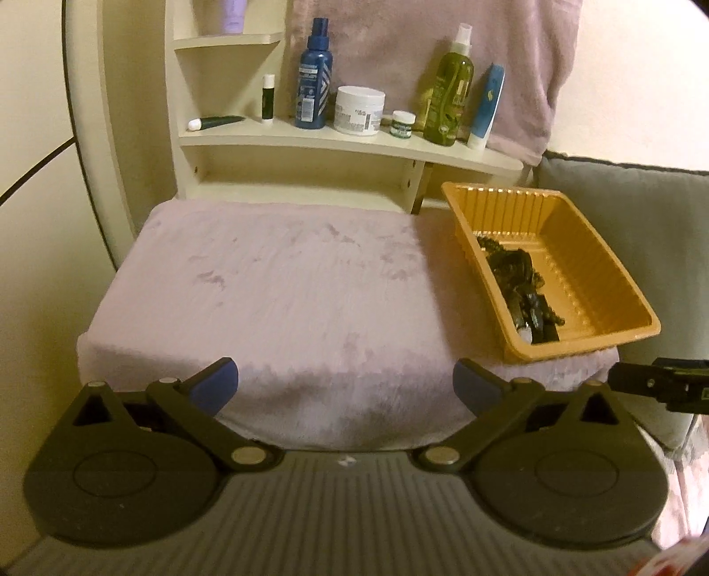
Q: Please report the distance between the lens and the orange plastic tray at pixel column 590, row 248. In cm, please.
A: 32.9 cm
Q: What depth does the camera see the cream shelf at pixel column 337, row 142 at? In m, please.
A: 0.376 m
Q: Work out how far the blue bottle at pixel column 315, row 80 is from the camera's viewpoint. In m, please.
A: 0.344 m
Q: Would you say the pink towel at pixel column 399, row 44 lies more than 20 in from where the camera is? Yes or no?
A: no
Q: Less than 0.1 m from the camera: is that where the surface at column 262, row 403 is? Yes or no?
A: no
